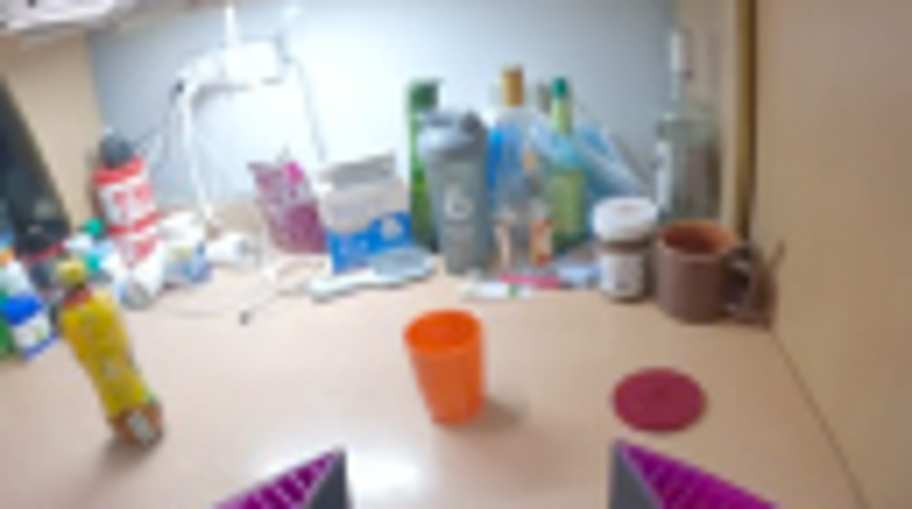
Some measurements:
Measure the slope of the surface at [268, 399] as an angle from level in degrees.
approximately 0°
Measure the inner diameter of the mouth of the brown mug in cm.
approximately 8.9 cm
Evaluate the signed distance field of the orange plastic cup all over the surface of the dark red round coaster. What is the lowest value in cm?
approximately 13.1 cm
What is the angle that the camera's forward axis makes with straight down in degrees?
approximately 63°
